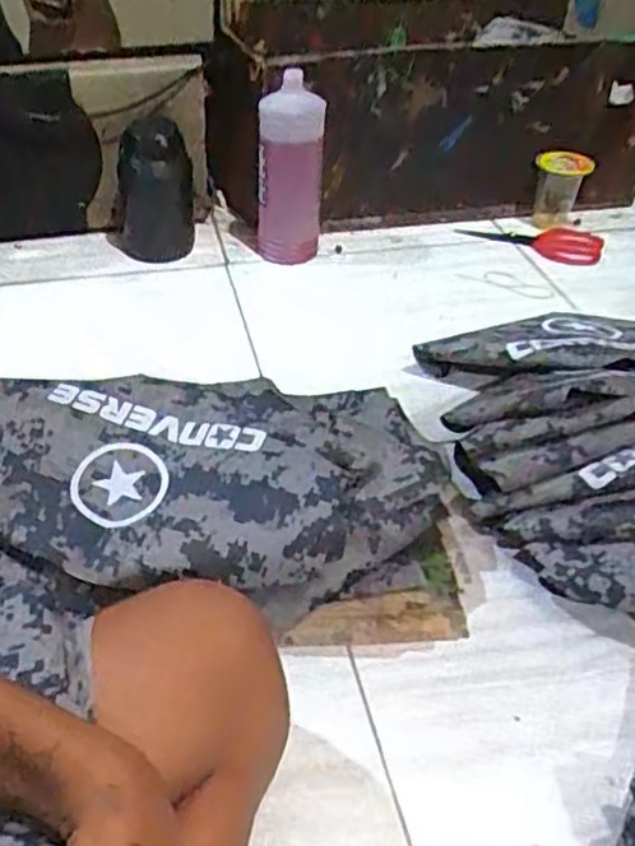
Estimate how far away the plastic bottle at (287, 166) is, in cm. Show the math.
Edge pixels: (294, 67), (290, 264)
Physical size ≈ 25.4 cm
Size in pixels = √((294 − 290)² + (264 − 67)²) = 197 px
Focal length ≈ 790 px
Distance = focal length × physical size / size in pixels = 790 × 25.4 / 197 = 101.9 cm
